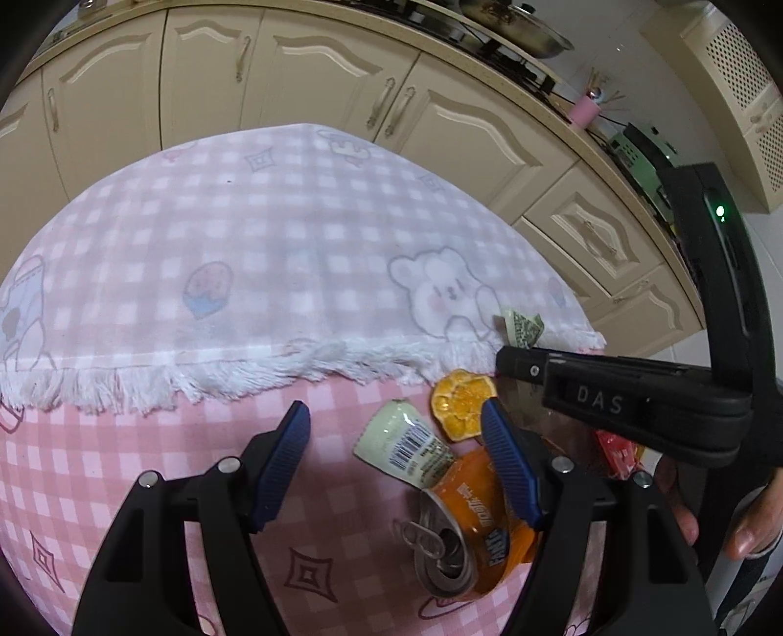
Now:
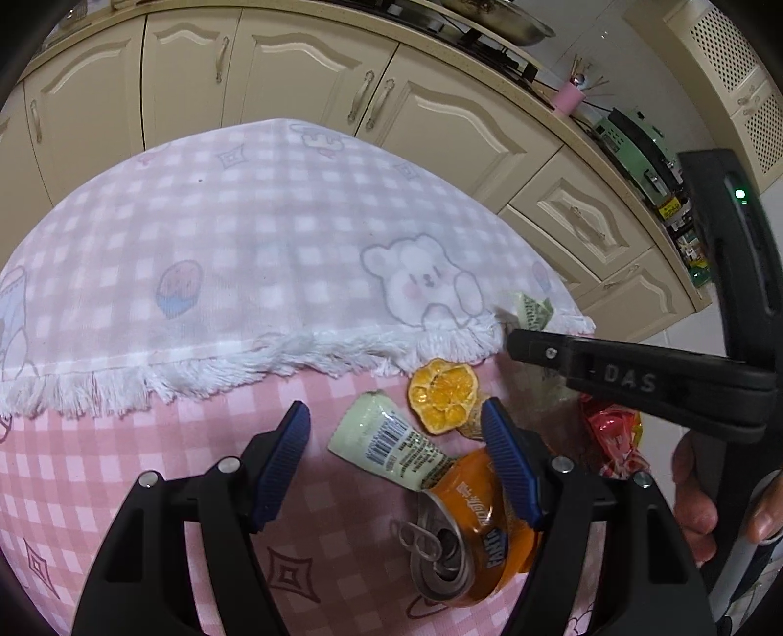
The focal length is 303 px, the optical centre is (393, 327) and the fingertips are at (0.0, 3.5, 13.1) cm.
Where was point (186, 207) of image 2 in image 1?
[215, 208]
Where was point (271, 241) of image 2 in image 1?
[301, 248]
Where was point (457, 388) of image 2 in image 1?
[477, 398]
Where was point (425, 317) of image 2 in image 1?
[447, 329]
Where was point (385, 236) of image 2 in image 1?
[411, 248]
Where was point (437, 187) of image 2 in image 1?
[460, 200]
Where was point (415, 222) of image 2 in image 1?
[439, 235]
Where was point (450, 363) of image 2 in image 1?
[471, 374]
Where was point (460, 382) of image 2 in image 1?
[480, 393]
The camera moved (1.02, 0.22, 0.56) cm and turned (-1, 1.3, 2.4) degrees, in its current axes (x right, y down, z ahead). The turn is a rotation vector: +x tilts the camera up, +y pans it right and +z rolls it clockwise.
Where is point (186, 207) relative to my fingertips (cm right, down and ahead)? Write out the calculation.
In image 1: (215, 208)
Lens distortion: too large to triangulate
Depth by eye ~ 14.0 cm
Right of the camera ~ -12.4 cm
Down from the camera ~ -7.2 cm
From the fingertips = (right, down, depth) - fingertips = (-12.4, -7.2, 14.0) - (0.0, 3.5, 13.1) = (-12.4, -10.7, 0.9) cm
Between the fingers? no
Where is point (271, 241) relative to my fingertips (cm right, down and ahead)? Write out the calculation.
In image 1: (301, 248)
Lens distortion: too large to triangulate
Depth by eye ~ 15.5 cm
Right of the camera ~ -6.8 cm
Down from the camera ~ -4.8 cm
From the fingertips = (right, down, depth) - fingertips = (-6.8, -4.8, 15.5) - (0.0, 3.5, 13.1) = (-6.8, -8.3, 2.4) cm
Between the fingers? no
